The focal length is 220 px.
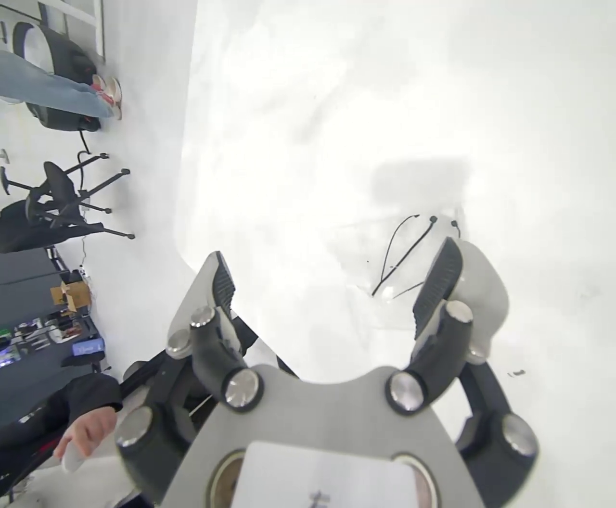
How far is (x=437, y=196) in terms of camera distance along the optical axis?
171 mm

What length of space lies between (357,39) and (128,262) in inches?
117.36

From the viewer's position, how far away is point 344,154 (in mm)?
201

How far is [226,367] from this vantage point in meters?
0.07

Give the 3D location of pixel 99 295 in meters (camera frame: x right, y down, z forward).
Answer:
(-3.051, 0.781, 2.879)

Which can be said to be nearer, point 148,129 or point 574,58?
point 574,58

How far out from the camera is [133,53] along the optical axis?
1489 mm

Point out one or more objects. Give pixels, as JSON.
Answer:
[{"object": "shallow clear tray", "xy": [357, 288]}]

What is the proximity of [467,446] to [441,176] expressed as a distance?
0.16 meters

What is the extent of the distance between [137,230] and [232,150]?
7.873 ft

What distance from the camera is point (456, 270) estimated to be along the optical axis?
3.22 inches

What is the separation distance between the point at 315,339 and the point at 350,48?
0.30 meters

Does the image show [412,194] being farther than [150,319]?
No

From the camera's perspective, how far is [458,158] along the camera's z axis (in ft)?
0.52

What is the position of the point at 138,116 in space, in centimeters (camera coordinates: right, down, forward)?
(-142.5, -91.6, 162.4)

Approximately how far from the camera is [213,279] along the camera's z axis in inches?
3.79

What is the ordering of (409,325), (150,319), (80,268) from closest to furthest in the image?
(409,325), (150,319), (80,268)

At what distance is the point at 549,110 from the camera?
0.13m
